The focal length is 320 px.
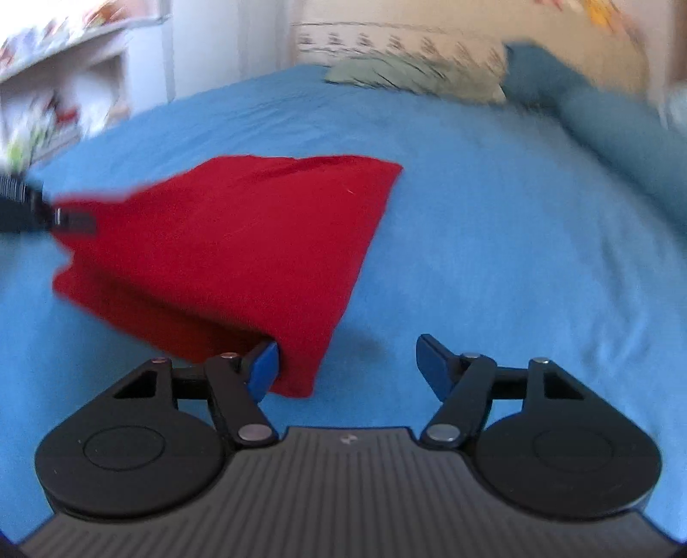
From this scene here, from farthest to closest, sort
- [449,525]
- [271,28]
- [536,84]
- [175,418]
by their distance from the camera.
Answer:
[271,28] → [536,84] → [175,418] → [449,525]

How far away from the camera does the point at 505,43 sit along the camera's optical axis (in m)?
1.014

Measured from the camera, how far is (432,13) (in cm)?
105.7

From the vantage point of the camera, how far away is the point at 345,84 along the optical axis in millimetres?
956

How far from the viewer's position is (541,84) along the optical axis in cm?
95.5

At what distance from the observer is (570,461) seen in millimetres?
41

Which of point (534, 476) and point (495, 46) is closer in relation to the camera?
point (534, 476)

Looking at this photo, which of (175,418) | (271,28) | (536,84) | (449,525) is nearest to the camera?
(449,525)

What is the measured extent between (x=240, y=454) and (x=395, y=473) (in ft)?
0.095

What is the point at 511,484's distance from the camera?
0.133 feet

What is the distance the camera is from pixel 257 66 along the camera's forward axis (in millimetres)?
1304

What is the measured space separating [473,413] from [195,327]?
0.456ft

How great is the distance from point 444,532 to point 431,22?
1600 millimetres

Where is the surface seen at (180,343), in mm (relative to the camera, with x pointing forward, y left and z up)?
(151, 89, -39)

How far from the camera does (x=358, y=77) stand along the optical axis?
0.976m

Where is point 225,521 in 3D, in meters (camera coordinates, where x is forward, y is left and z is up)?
(0.035, 0.019, -0.038)

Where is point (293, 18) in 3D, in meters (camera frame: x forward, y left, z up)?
(1.336, 0.301, 1.383)

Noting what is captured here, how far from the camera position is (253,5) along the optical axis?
105.8cm

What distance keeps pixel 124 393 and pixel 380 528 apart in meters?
0.072

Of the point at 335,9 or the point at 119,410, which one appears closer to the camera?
the point at 119,410

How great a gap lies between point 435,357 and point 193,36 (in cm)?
132.4

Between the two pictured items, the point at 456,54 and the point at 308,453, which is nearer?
the point at 308,453

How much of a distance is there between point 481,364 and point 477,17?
1562 mm
